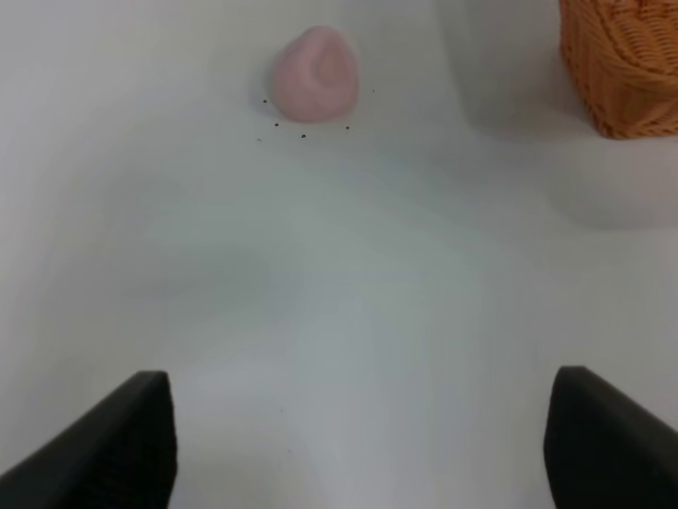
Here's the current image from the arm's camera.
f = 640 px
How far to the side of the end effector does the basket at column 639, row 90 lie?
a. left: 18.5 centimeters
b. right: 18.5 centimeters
b.
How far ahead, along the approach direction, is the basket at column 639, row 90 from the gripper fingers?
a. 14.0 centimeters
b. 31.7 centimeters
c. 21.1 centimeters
b.
